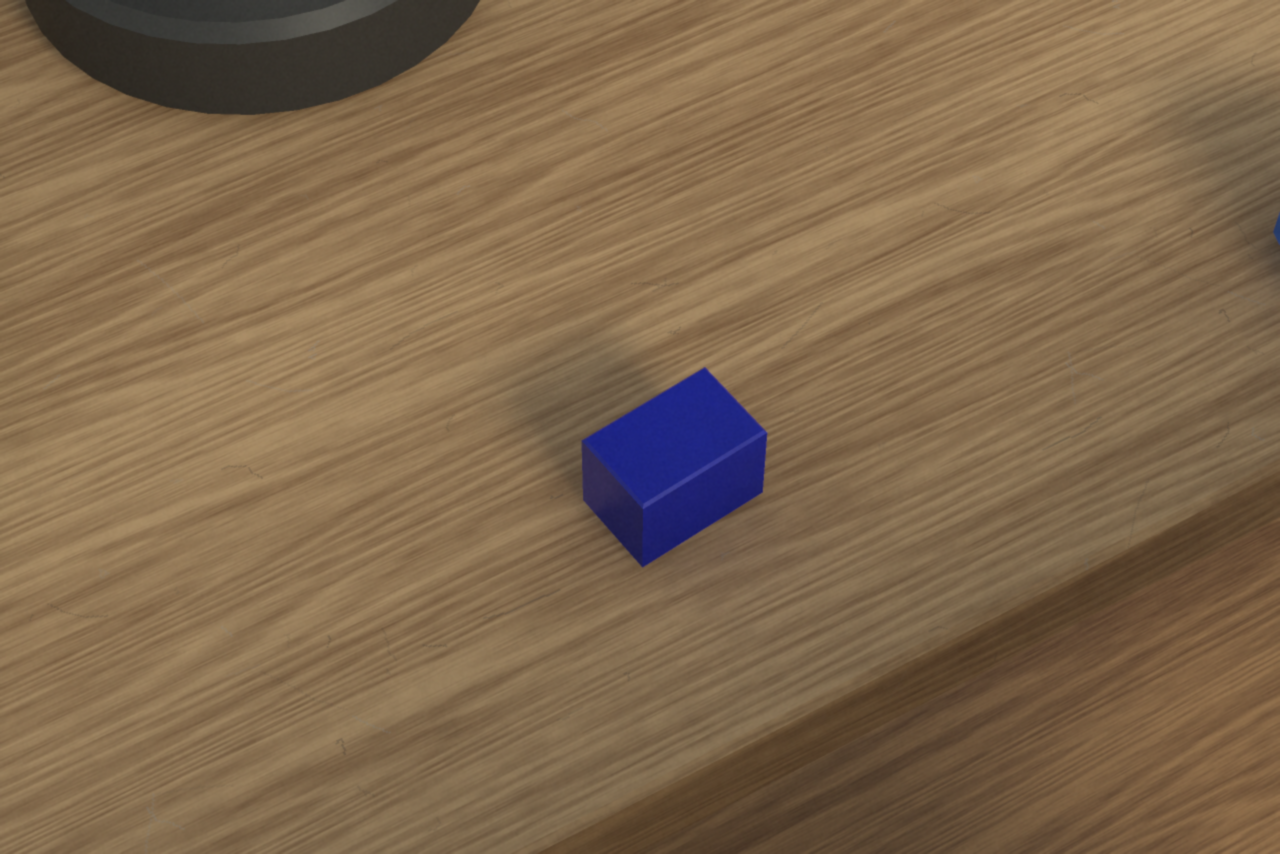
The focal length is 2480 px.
Is it the case that pixel x=927, y=836 is closer to the camera than the block located at x=673, y=466? Answer yes or no.
=> No.
Is it the case that pixel x=690, y=463 is closer to the camera than pixel x=273, y=104? Answer yes or no.
=> Yes.
Is it the case that pixel x=1004, y=782 is closer to the camera than pixel x=702, y=426? Answer yes or no.
=> No.
i need the depth for pixel x=337, y=98
Report lengths in inches.
=> About 26.6 inches.
How far from the block located at x=673, y=466 is pixel x=337, y=98, in inches?
=> About 6.5 inches.
